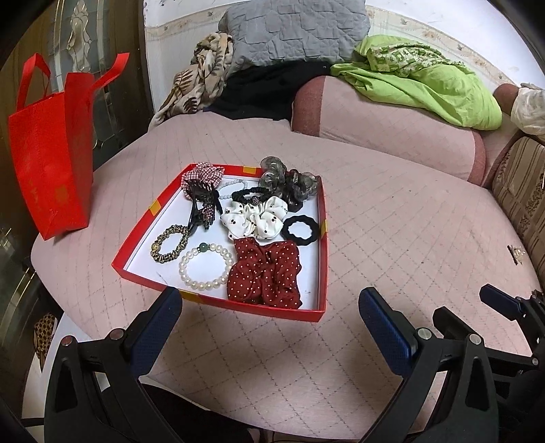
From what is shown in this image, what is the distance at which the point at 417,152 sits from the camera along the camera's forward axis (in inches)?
21.70

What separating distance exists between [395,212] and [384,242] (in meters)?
0.100

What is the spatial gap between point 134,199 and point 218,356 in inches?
13.34

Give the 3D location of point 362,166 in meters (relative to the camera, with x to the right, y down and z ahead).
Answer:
(0.227, -0.153, 0.473)

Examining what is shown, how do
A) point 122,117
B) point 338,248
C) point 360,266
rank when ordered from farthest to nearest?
point 122,117
point 338,248
point 360,266

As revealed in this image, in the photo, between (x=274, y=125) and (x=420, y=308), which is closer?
(x=420, y=308)

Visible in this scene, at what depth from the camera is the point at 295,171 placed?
34.5cm

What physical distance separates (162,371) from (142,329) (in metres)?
0.160

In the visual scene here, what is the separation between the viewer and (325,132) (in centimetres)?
62.5

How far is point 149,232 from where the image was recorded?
0.286 meters

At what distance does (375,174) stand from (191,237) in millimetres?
425

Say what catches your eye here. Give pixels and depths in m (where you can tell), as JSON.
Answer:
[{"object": "pink quilted bed", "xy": [391, 222], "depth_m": 0.337}, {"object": "white spotted scrunchie", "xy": [255, 216], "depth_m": 0.276}, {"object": "grey scrunchie", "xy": [286, 180], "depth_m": 0.323}, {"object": "black hair tie", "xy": [301, 230]}, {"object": "grey pillow", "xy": [296, 30]}, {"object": "dark red polka-dot scrunchie", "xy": [266, 272], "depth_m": 0.225}]

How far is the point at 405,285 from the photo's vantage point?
0.241 meters

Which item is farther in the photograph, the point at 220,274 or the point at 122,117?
the point at 122,117

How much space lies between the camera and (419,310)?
210 millimetres

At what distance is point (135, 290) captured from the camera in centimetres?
22.0

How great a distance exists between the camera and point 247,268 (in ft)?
0.746

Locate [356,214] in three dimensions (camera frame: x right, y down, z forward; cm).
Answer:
(15.0, -2.4, 34.6)
